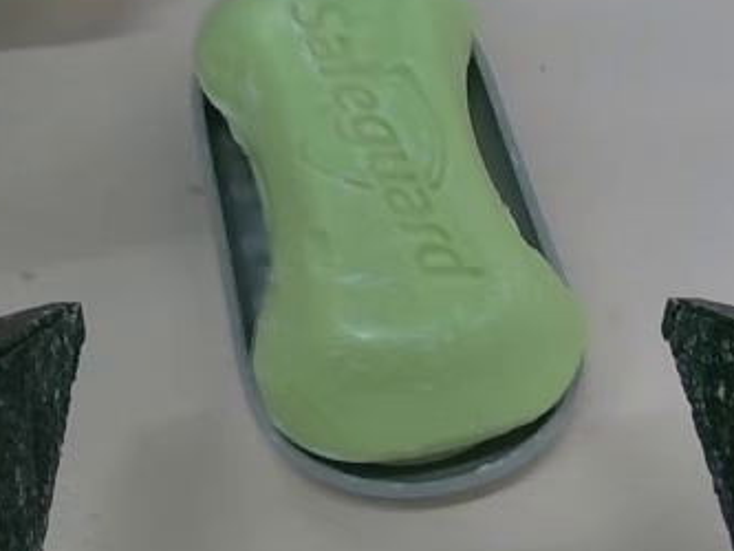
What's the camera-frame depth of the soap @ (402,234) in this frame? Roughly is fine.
approximately 13 centimeters
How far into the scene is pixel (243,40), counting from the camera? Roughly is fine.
approximately 14 centimeters
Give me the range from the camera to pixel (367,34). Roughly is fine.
approximately 14 centimeters
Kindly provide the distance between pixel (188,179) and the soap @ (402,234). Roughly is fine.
approximately 5 centimeters
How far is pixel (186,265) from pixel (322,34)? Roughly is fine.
approximately 5 centimeters
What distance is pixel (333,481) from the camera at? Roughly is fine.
approximately 13 centimeters
